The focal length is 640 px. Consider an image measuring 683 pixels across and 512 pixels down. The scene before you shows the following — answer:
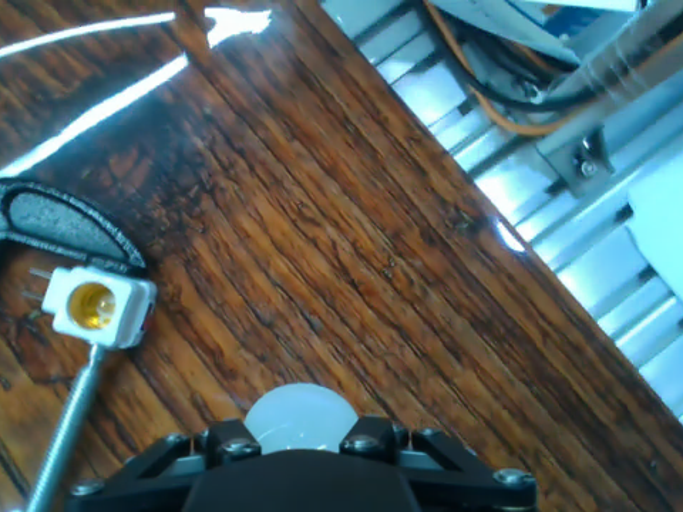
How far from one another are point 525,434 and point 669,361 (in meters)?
0.10

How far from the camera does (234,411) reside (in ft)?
1.35

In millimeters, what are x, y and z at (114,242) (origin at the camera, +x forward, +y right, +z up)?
(402, -144, 9)

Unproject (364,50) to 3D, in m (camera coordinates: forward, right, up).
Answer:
(0.437, 0.016, 0.140)

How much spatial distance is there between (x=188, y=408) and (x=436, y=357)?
0.16 metres

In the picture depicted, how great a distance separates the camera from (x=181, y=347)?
415mm

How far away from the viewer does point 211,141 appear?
1.398ft

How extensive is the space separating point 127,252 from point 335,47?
19.4 cm

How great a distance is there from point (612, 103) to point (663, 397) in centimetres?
20.7

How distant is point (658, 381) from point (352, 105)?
268mm

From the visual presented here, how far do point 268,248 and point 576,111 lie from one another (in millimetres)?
202

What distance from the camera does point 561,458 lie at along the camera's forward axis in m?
0.42

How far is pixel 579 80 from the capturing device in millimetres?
339

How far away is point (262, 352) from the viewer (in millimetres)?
417

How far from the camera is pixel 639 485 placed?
421 mm

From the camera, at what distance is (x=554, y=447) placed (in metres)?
0.42

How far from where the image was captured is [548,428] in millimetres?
421

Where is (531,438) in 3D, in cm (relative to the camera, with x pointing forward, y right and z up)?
(42.0, 12.1, -11.7)
